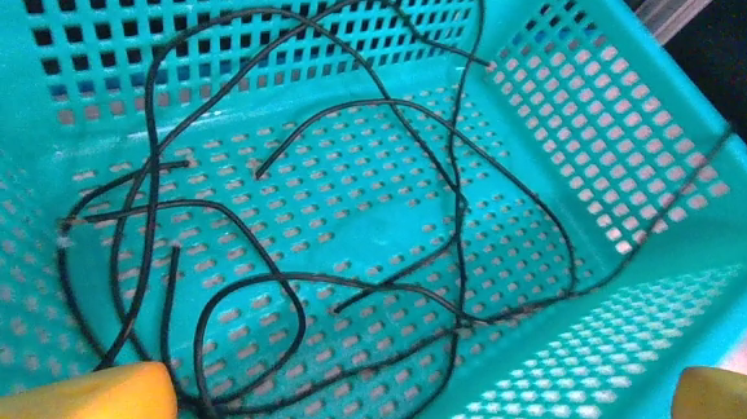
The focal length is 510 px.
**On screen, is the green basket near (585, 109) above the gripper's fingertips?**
Yes.

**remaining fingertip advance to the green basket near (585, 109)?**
Approx. 0.259m.

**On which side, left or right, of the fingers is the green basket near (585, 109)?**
Right.

